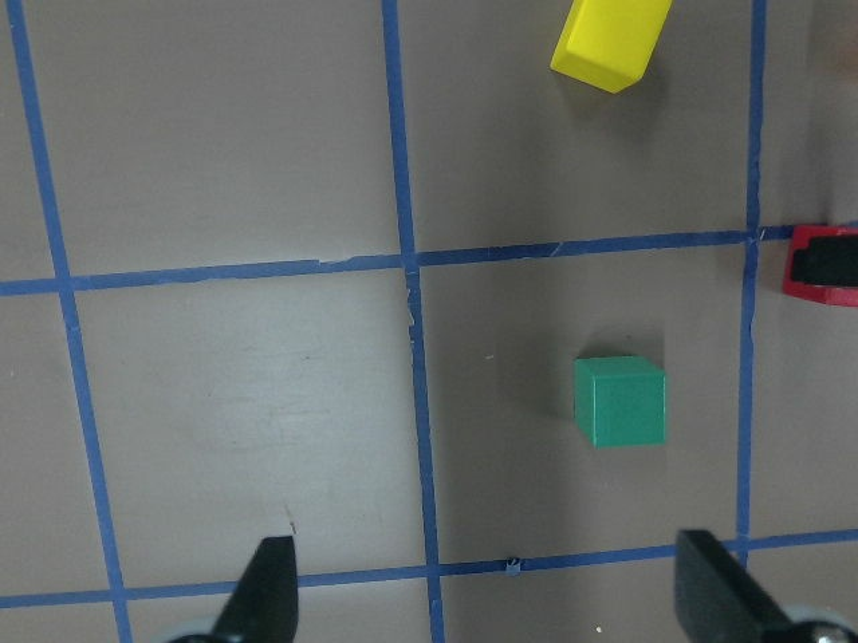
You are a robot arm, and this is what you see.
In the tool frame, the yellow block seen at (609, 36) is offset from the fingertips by 4 in to the right, 8 in up and 9 in forward.
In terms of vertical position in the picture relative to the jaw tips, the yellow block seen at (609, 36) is further up.
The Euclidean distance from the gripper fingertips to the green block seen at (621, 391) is 11 in.
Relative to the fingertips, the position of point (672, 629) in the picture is lower.
